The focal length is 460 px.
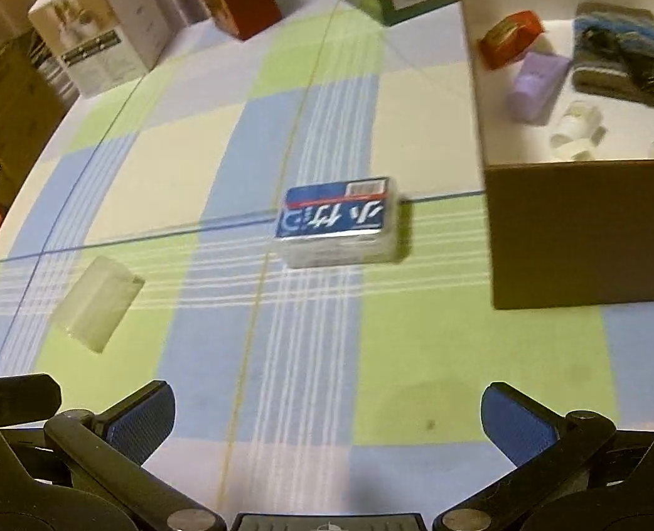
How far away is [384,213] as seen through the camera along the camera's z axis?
29.6cm

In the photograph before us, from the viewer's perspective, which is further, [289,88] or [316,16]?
[316,16]

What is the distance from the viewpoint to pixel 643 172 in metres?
0.154

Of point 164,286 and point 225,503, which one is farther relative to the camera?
point 164,286

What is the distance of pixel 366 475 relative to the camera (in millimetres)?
230

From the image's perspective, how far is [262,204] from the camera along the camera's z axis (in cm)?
37.5

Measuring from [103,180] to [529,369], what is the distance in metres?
0.465

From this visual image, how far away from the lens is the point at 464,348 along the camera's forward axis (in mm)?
256

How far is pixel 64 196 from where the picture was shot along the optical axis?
497mm

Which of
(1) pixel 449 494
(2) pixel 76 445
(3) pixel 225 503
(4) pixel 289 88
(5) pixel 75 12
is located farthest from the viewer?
(5) pixel 75 12

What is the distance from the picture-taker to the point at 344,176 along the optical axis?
36.5 centimetres

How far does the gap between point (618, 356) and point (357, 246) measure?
174 mm

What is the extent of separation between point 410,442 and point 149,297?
233 millimetres

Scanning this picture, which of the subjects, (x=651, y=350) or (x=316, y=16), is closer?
(x=651, y=350)

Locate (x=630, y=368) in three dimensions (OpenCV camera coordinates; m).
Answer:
(0.166, 0.055, 0.215)

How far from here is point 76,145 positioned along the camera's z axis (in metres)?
0.562

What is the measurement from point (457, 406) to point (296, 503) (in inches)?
4.00

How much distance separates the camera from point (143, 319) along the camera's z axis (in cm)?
34.6

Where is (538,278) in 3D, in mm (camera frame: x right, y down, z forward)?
(110, 6, 228)

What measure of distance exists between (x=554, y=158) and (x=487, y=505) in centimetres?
30.6

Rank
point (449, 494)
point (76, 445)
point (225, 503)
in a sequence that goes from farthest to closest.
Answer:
point (225, 503), point (449, 494), point (76, 445)

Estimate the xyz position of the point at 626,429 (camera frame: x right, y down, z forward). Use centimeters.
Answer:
(15.5, 8.4, 19.8)

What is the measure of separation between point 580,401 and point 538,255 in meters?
0.083
